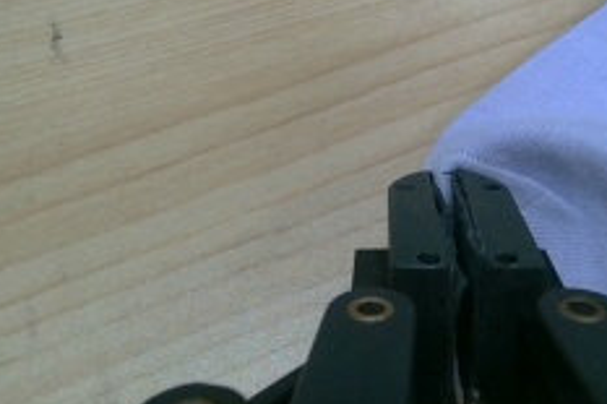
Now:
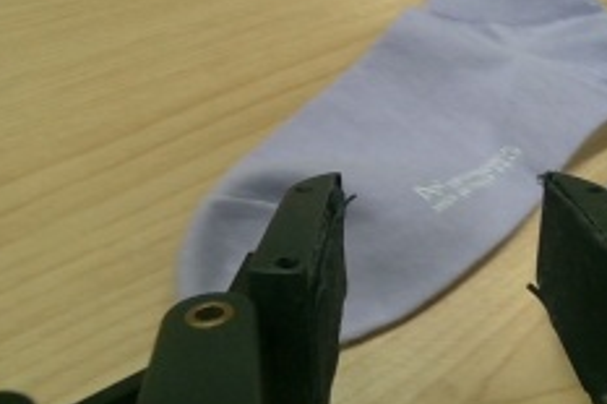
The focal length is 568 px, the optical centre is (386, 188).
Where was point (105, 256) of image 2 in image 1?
[278, 244]
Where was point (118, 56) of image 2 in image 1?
out of view
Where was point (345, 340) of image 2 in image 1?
out of view
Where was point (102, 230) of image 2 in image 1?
[274, 207]
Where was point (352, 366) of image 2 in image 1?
out of view
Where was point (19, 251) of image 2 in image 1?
[166, 226]
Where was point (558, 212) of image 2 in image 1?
on the gripper
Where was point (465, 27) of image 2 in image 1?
out of view
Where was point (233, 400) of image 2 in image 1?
on the gripper
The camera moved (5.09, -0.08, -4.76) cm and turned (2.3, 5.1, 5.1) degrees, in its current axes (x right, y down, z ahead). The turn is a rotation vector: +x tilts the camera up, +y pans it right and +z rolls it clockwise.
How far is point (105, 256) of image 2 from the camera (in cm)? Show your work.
In image 1: (278, 244)
Lens distortion: small
With the camera's turn undone = (278, 244) rotated by (-2.3, -5.1, -5.1) degrees = (231, 280)
Parallax in x = 231 - 105 = 126 px
Pixels from centre = 231 - 386 = -155 px
Depth = (focal length · move right - pixels from centre · move ahead) / parallax = (568 · 5.09 - (-155) · (-4.76)) / 126 = (2891.12 - 737.8) / 126 = 2153.32 / 126 = 17.1 cm
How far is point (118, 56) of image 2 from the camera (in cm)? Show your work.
In image 1: out of view, so can't triangulate
Depth by eye ≈ 20.9 cm
